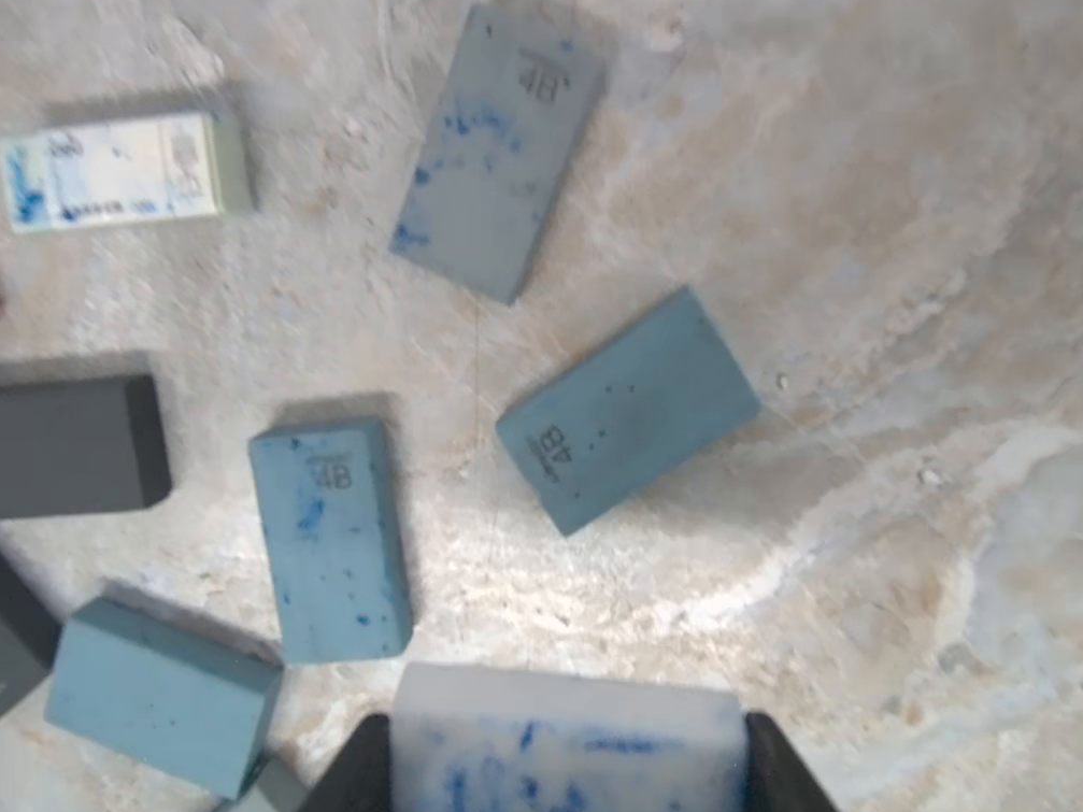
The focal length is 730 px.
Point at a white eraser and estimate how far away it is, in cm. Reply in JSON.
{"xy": [141, 169], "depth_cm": 13.1}
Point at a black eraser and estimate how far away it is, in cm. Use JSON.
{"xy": [48, 446], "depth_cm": 14.4}
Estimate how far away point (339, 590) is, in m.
0.143
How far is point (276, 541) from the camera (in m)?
0.142
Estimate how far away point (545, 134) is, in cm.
12.7
